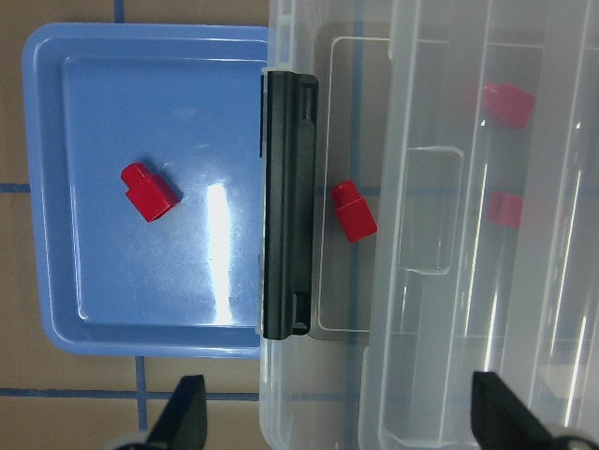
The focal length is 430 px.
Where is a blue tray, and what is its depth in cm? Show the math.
Pixel: (161, 96)
Endpoints: (138, 354), (145, 25)
Apparent size = √((145 − 138)² + (354 − 25)²) = 329 px
Real size ≈ 33.0 cm
Depth = focal length × real size / apparent size = 430 × 33.0 / 329 = 43.1 cm
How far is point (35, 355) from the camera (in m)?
0.491
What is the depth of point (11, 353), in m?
0.491
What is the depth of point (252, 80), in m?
0.437
